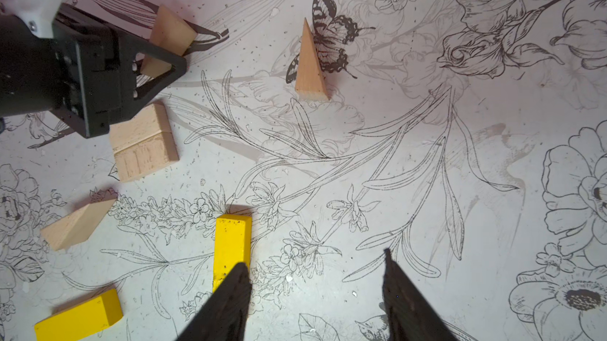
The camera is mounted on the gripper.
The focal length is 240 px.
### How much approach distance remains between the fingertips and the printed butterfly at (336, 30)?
around 7.4 inches

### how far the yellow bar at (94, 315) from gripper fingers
around 11.5 inches

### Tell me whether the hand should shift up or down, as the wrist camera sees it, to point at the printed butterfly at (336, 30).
up

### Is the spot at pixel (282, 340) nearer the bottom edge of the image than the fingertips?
yes

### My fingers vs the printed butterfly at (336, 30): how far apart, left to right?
0.7 inches right

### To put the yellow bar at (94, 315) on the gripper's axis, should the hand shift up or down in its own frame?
down

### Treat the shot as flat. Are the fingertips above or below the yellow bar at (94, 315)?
above

